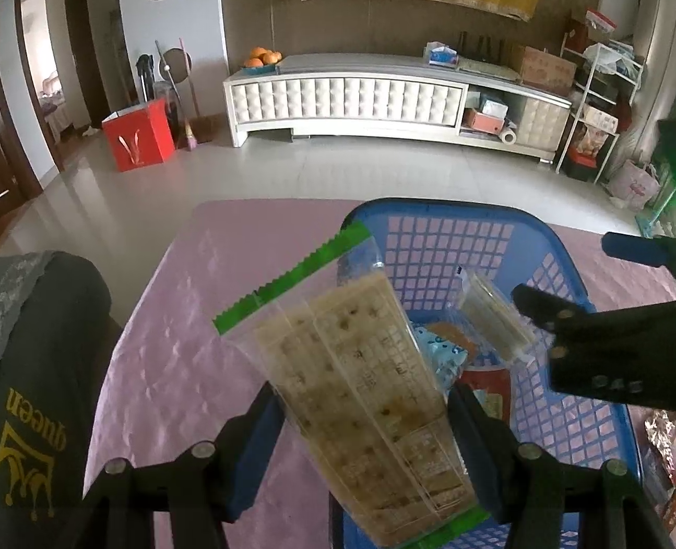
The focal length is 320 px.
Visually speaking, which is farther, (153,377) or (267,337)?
(153,377)

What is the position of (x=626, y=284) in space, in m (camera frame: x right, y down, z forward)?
(0.439, 0.003, 0.341)

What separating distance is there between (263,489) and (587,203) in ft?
5.801

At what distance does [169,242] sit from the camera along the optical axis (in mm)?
1101

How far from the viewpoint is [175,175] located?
55.61 inches

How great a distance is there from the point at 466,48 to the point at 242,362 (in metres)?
1.769

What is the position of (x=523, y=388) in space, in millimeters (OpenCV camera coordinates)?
(161, 97, 231)

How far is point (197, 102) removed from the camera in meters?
1.573

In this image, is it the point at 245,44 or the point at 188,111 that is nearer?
the point at 245,44

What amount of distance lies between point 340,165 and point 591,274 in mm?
1164

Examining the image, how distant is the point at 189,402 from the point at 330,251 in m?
0.238

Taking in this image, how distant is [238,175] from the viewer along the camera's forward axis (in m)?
1.349

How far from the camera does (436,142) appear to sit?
1509mm

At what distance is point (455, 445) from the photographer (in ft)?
0.335

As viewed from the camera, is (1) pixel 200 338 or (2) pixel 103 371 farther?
(2) pixel 103 371

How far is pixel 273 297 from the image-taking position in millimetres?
120

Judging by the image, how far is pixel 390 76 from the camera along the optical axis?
1218mm
